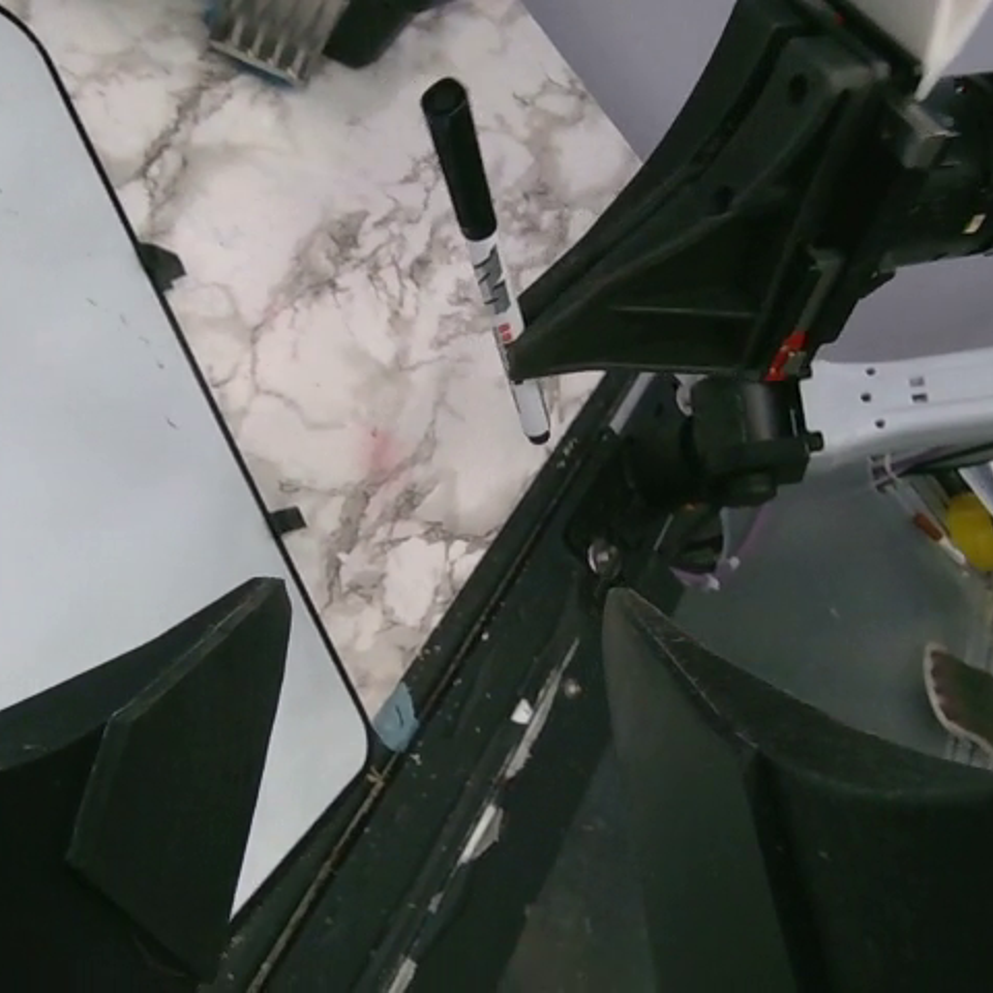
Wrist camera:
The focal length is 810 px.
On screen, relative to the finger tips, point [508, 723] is lower.
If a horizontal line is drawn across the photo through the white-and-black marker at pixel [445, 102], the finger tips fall below it.
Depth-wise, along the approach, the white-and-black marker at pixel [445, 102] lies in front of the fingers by 118 mm.
